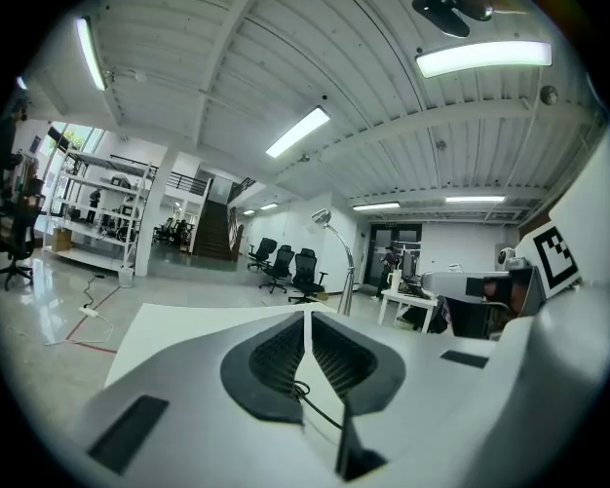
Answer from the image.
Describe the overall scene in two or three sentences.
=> This is a wide fisheye view of a bright, white workshop or office with a ribbed ceiling and long ceiling lights. Black office chairs stand on a shiny floor, with metal shelving on the left, a staircase at the back and cluttered tables on the right. The gripper's two dark, ridged fingers are in the foreground above a white surface.
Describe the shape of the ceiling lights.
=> The ceiling lights are long, narrow rectangles, some of which look slightly curved through the fisheye lens.
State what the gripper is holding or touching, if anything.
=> The gripper isn't clearly holding anything, though a thin dark cable is visible between its fingers.
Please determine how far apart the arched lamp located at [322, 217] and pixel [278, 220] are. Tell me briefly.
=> Going straight from the arched lamp located at [322, 217] to pixel [278, 220] covers 475 cm.
